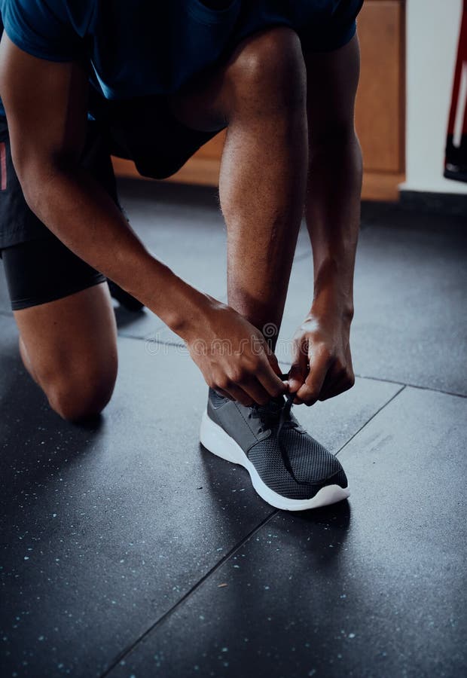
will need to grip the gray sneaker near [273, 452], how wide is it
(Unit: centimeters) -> 13.0 centimeters.
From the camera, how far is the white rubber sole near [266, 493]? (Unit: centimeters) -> 158.1 centimeters.
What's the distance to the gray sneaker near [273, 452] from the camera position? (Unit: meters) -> 1.590 meters.
